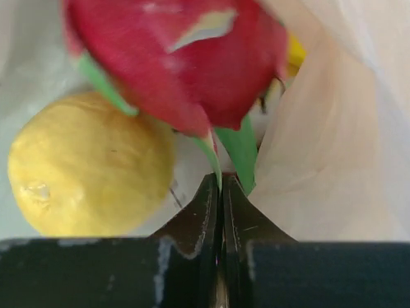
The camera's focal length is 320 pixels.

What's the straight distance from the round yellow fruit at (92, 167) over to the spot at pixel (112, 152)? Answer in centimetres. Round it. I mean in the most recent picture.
1 cm
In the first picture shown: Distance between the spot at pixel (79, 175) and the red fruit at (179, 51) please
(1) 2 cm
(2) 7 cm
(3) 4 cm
2
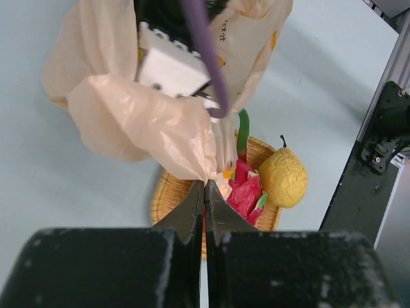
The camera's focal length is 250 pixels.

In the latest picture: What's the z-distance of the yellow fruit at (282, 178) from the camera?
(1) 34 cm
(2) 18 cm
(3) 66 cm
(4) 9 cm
1
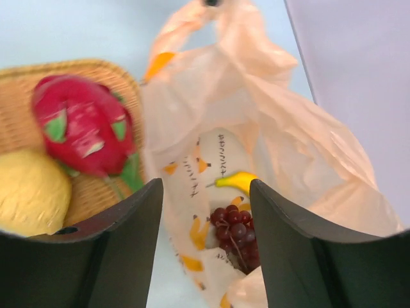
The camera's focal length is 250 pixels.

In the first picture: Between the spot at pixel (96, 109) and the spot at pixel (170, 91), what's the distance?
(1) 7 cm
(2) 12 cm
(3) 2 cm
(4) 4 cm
4
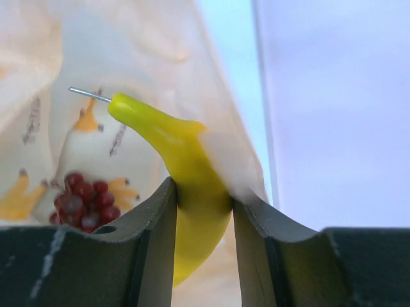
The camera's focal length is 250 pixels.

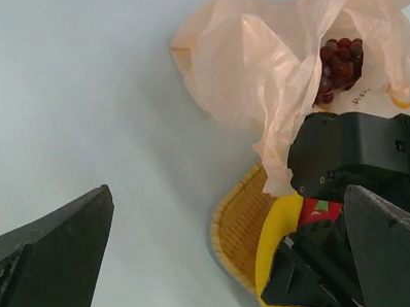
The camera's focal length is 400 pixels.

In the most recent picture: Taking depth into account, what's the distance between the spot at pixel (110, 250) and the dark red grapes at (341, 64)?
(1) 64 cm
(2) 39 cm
2
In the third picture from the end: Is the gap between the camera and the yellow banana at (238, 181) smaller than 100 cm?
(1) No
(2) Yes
2
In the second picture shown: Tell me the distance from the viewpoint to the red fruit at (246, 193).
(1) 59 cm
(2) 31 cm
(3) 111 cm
2
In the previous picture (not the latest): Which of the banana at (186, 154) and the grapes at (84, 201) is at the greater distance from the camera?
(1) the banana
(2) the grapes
2
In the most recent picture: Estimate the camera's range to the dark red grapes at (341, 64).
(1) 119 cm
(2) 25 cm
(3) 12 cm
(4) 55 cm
4
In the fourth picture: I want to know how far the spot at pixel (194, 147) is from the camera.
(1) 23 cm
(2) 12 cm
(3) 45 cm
2
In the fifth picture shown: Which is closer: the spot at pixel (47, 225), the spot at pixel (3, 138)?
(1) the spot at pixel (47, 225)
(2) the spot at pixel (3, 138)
1
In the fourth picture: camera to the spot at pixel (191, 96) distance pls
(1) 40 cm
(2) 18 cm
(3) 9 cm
1
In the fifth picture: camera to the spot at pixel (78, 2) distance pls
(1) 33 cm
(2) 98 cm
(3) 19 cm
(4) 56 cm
4
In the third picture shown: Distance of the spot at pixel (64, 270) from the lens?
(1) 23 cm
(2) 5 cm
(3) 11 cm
2
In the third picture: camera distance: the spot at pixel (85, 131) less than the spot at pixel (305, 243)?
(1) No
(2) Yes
1
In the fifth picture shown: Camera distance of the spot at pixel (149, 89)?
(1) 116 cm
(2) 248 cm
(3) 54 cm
3
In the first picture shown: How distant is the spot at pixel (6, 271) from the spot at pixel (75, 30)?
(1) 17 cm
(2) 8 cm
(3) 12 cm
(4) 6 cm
3
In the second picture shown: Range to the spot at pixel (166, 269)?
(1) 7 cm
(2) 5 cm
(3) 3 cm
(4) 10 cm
3
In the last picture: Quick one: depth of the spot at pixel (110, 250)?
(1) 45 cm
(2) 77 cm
1
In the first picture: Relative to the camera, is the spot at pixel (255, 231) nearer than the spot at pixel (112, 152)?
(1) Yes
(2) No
1
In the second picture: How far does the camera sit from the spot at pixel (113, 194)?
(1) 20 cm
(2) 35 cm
2
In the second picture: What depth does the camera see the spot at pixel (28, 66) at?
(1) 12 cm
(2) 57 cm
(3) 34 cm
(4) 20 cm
3
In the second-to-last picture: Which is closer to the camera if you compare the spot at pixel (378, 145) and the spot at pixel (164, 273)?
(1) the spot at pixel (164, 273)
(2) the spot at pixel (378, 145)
1
